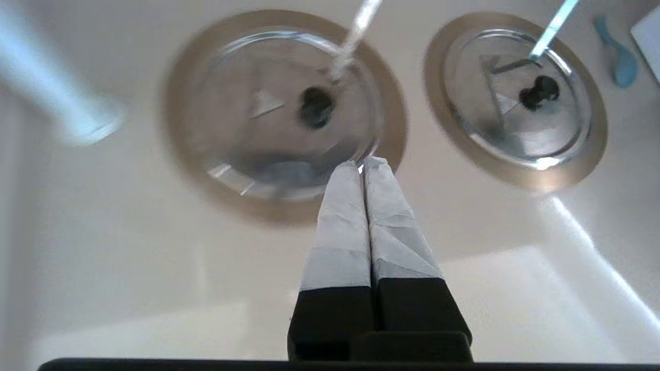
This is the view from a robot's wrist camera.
[request] Need depth of the surface at (x=490, y=291) from the camera.
[reply] Seen from the camera, the surface at (x=490, y=291) lies at a depth of 39.5cm.
[request] Is the surface at (x=122, y=30) out past 20cm from the camera? Return a boolean.
[reply] True
[request] Quick sanity check: the lid near (x=258, y=139) more than 74cm out from the camera? Return a boolean.
[reply] False
[request] Between the lid near (x=258, y=139) and the surface at (x=572, y=340), what's the distance?
[reply] Taking depth into account, the lid near (x=258, y=139) and the surface at (x=572, y=340) are 44.7cm apart.
